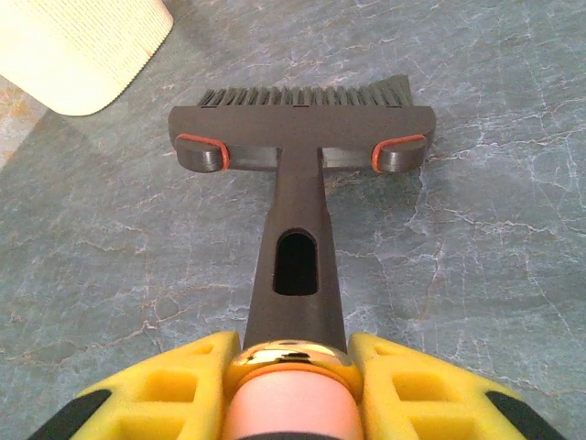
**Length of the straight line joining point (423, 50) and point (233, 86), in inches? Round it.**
roughly 7 in

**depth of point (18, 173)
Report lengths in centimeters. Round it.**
roughly 49 cm

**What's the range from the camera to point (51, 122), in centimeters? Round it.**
roughly 53 cm

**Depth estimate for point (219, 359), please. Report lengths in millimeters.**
roughly 77 mm

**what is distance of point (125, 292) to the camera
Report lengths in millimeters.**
roughly 268 mm

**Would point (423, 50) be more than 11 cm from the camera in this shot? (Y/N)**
Y

